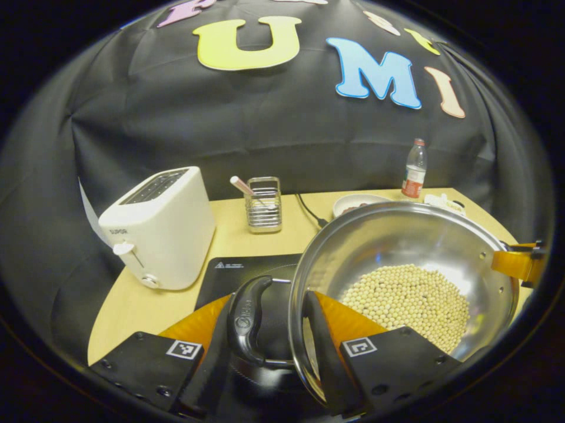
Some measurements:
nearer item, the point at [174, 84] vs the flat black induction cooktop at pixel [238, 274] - the flat black induction cooktop at pixel [238, 274]
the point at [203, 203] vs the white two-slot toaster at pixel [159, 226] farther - the point at [203, 203]
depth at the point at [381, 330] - 0.073 m
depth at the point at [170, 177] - 0.322 m
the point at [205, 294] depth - 0.213 m
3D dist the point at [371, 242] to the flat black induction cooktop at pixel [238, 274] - 0.186 m
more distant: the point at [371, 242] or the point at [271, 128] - the point at [271, 128]
